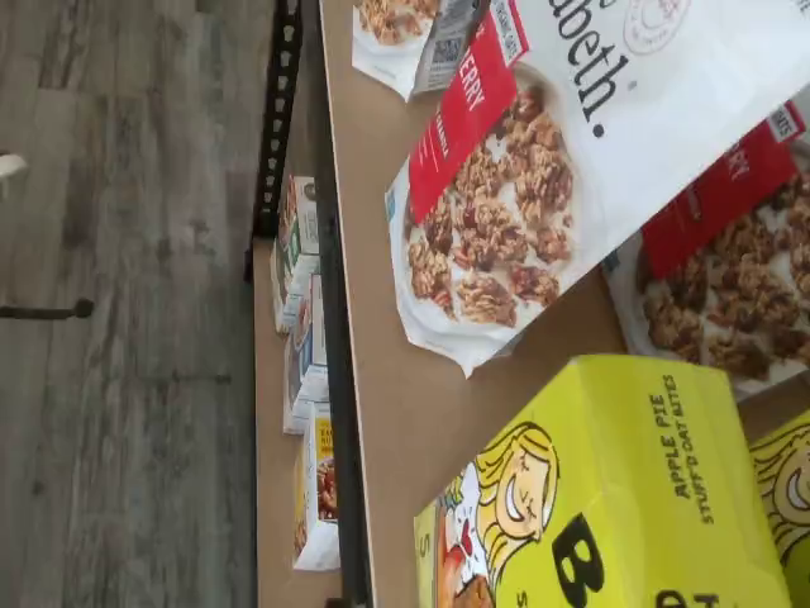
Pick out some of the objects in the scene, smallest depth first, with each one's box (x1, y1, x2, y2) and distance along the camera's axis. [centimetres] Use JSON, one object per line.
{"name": "yellow snack box", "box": [415, 356, 790, 608], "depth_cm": 18.9}
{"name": "white granola bag", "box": [386, 0, 810, 375], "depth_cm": 27.3}
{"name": "white granola bag", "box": [602, 95, 810, 399], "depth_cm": 34.6}
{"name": "white granola bag", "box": [352, 0, 483, 100], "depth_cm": 44.0}
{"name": "small white cereal box", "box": [294, 404, 340, 571], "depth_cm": 82.3}
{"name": "small white cereal box", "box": [287, 275, 329, 418], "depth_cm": 87.9}
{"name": "small white cereal box", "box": [278, 176, 320, 315], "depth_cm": 95.6}

